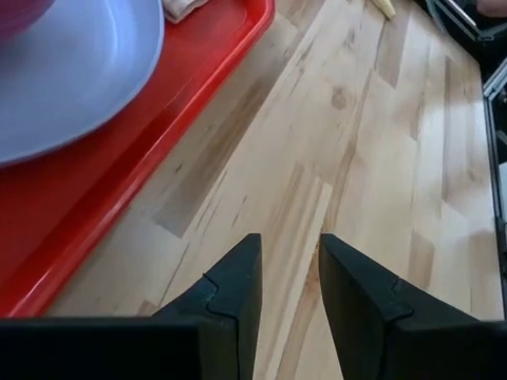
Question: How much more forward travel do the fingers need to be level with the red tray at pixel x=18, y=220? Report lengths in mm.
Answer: I'd say 54 mm.

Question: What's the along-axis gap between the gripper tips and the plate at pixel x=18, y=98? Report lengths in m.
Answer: 0.095 m ahead.

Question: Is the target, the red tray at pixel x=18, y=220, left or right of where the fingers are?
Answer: Pretty sure it's left.

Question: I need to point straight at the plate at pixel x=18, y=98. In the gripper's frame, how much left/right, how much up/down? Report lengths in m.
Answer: Move 0.145 m left and 0.041 m up.

